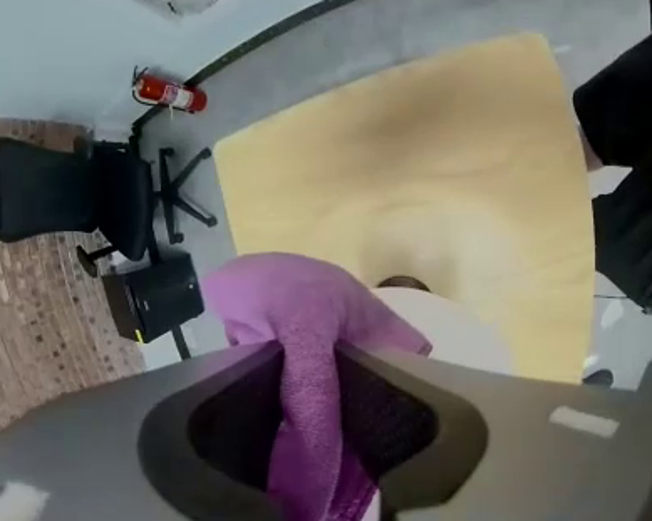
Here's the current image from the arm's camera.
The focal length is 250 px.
(1) Am I right that the cloth at [297, 292] is closer to the camera than the surface at [165, 357], or not?
Solution: yep
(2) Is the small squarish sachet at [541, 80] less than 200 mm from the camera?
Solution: small squarish sachet not found
